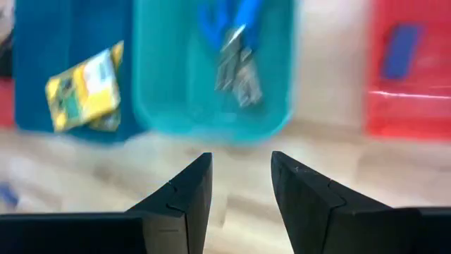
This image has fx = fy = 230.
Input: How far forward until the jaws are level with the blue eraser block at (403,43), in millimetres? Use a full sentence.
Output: The along-axis distance from the fingertips to the blue eraser block at (403,43) works out to 122 millimetres.
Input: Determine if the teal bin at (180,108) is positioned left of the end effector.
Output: yes
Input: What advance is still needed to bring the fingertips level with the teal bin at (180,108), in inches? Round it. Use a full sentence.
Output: The forward offset of the teal bin at (180,108) from the gripper's fingertips along the gripper's pointing direction is 7 inches.
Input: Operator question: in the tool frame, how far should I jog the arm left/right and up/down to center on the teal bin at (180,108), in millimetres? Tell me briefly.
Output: Move the gripper 62 millimetres left and 20 millimetres down.
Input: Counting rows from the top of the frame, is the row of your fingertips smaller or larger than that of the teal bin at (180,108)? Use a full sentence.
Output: The row number is larger for the fingertips.
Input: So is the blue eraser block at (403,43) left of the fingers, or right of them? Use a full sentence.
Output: Relative to the gripper, the blue eraser block at (403,43) is on the right.
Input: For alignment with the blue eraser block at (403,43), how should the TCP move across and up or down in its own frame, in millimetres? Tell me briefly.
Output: It's 150 millimetres right and 53 millimetres up.
